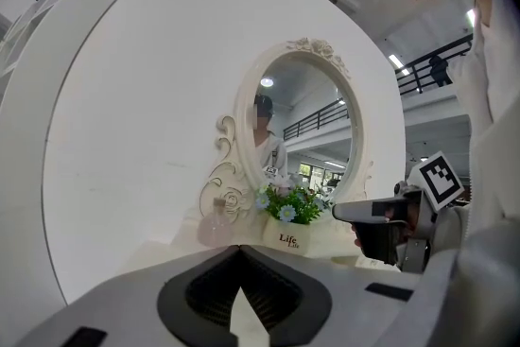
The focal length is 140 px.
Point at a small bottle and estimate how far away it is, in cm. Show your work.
Pixel: (216, 227)
Endpoints: (199, 222), (229, 222)
Apparent size = 229 - 199 = 30 px
Physical size ≈ 8.0 cm
Depth = focal length * physical size / apparent size = 140 * 8.0 / 30 = 37.3 cm
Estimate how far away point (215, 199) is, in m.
0.37
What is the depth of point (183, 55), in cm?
37.0
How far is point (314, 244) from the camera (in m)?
0.39
